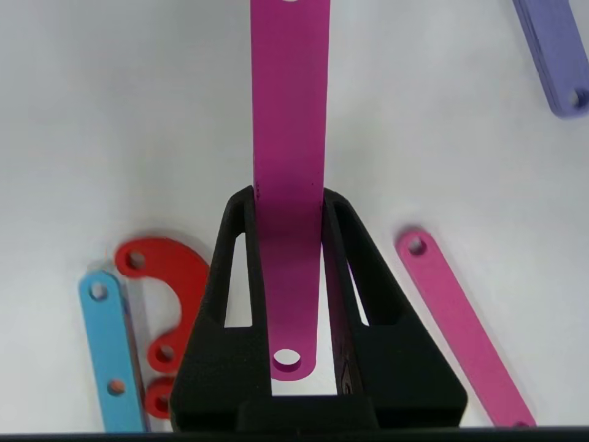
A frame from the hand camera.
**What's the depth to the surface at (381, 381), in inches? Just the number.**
2.8

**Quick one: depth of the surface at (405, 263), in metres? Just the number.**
0.201

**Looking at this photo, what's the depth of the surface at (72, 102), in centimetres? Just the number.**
18.6

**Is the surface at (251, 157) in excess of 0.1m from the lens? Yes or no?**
yes

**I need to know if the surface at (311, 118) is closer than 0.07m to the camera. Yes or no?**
no

